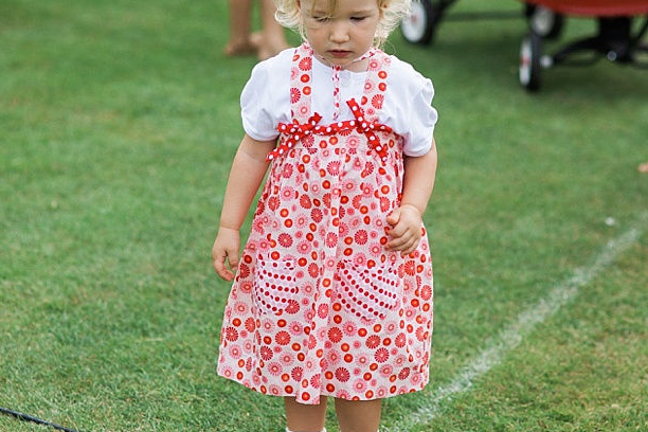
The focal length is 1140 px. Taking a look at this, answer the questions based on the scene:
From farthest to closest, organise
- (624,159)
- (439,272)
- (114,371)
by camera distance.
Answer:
(624,159) > (439,272) > (114,371)

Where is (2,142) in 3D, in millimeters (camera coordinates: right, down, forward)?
(-1334, -306, 4749)

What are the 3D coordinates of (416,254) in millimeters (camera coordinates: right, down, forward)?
(204, 85, 2514)

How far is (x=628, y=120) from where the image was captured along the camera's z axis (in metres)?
5.53

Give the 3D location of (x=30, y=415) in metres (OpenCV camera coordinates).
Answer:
(-0.75, 0.51, 2.92)

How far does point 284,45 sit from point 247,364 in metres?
3.93

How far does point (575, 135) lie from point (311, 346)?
3.13 meters

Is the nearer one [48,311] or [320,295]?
[320,295]

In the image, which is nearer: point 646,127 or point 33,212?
point 33,212

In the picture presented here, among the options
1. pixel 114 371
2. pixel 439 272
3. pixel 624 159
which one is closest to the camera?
pixel 114 371

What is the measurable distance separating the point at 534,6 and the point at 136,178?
306cm

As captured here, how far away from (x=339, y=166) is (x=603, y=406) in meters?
1.18

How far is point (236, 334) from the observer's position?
8.40 ft

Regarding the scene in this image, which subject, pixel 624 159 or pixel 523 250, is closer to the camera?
pixel 523 250

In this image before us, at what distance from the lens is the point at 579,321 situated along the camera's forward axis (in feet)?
11.7

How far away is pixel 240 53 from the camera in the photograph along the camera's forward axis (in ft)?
20.5

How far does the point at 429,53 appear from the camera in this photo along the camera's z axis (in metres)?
6.53

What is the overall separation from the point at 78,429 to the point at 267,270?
0.77 meters

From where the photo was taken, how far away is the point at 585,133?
5.31 m

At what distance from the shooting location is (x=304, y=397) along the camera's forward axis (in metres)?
2.49

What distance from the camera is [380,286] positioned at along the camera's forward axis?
246cm

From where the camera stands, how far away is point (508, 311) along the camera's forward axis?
362 centimetres

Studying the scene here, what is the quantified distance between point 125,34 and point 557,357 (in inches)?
152
